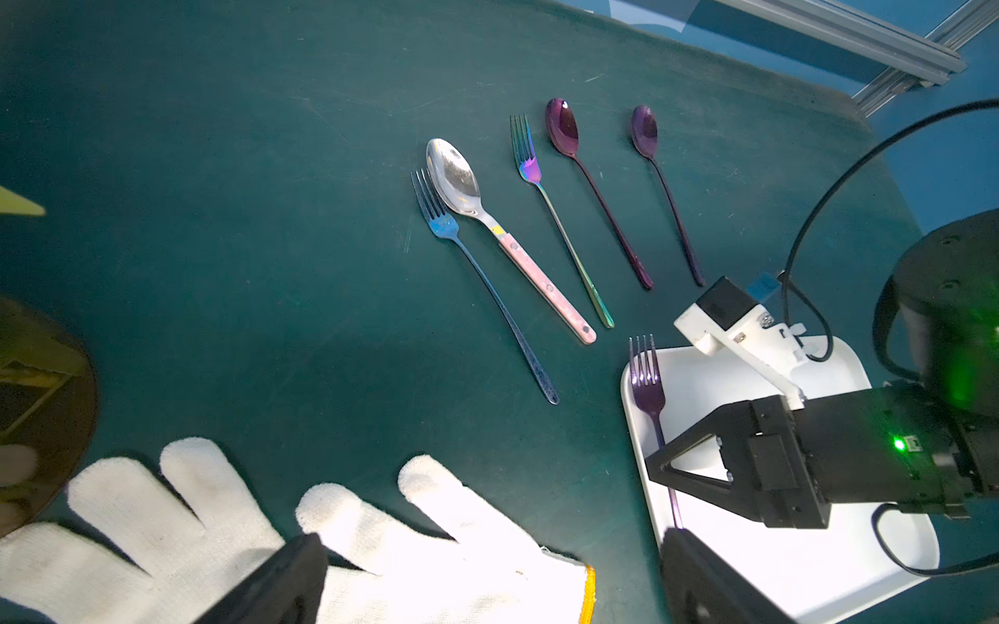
vertical gripper-frame offset to the lone purple spoon @ (644, 130)? Round it. Reply in plain English.
Shift 0.10 meters up to line up.
In this wrist-cam shot, should you move up or down to point straight at the pink-handled spoon @ (459, 177)? Reply in plain English.
Shift up, then it points at the pink-handled spoon @ (459, 177).
What's the left-right, up-down, front-back correction to get the jaws on the rainbow fork @ (533, 173)? Round it. Reply in plain English.
Move the gripper 0.04 meters to the right, 0.06 meters up and 0.31 meters forward.
Does the ray from the fingers go within 0.03 meters of the blue fork @ (475, 269)? True or false?
True.
need to line the fingers up with the lone purple spoon @ (644, 130), which way, left or right? Reply in plain English.
Right.
Fingers closer to the white tray @ (704, 388) or the purple fork @ (646, 388)? Reply in plain English.
The purple fork is nearer.
